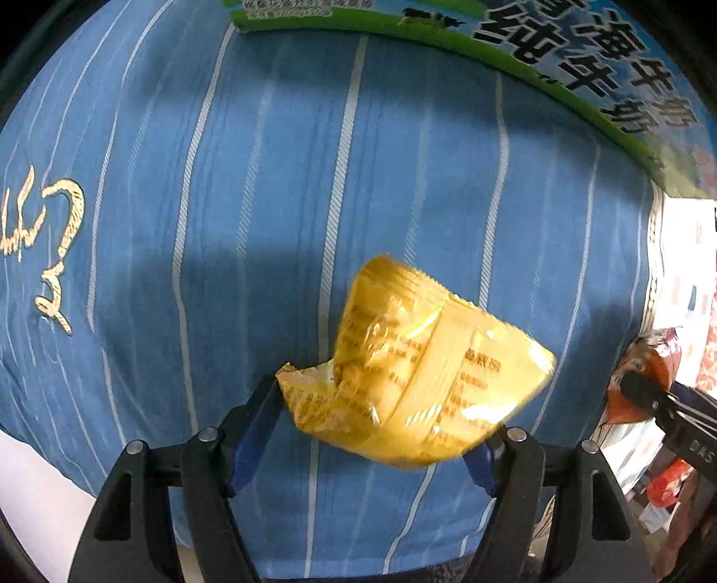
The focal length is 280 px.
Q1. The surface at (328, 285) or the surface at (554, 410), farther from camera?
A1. the surface at (554, 410)

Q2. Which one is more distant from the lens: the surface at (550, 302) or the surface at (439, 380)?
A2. the surface at (550, 302)

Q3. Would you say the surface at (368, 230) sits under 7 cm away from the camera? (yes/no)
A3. no

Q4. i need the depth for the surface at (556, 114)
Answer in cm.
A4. around 8.6 cm

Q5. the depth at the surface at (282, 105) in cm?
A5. around 7.9 cm

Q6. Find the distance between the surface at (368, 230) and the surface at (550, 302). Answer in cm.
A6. around 9.2 cm

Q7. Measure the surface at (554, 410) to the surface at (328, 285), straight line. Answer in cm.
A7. around 15.2 cm

